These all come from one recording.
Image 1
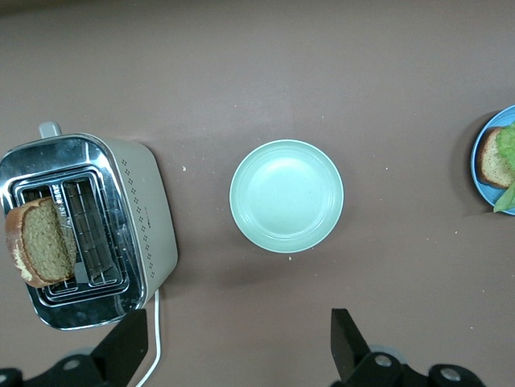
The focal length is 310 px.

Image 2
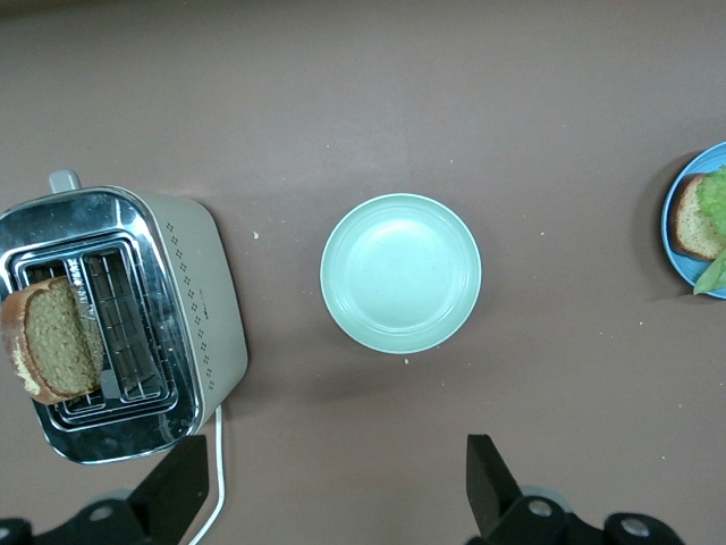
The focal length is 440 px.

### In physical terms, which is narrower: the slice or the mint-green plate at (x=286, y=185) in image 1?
The slice.

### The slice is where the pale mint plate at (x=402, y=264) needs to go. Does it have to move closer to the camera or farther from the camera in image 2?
Closer.

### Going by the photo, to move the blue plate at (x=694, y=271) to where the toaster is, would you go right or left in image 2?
Left.

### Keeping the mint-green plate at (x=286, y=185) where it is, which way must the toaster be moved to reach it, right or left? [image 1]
Right.

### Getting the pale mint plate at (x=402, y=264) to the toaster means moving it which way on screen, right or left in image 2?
Left.

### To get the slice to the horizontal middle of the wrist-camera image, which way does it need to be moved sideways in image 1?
Right.

